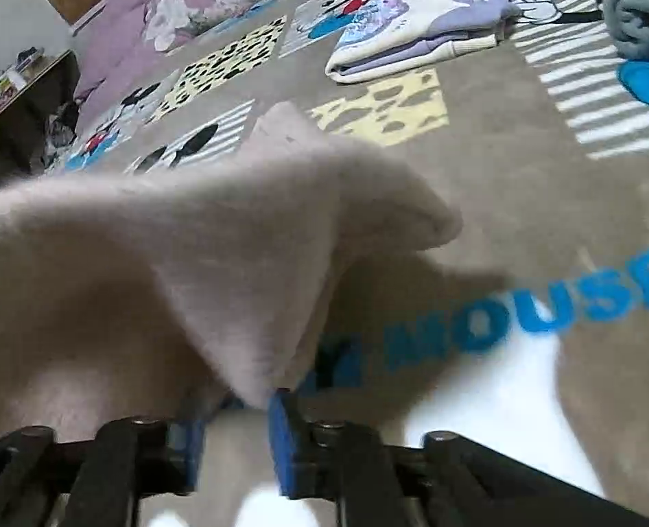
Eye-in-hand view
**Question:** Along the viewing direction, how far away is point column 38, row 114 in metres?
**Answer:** 1.968 metres.

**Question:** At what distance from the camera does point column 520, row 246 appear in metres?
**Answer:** 0.248 metres.

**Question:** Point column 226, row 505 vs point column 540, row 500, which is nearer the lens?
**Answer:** Point column 540, row 500.

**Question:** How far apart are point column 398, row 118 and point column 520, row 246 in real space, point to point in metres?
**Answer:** 0.193 metres.

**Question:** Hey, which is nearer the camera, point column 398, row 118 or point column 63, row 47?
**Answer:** Point column 398, row 118.

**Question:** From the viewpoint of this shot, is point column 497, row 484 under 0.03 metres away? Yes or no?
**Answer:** No.

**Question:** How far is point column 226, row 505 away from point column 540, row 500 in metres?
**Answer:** 0.187 metres.

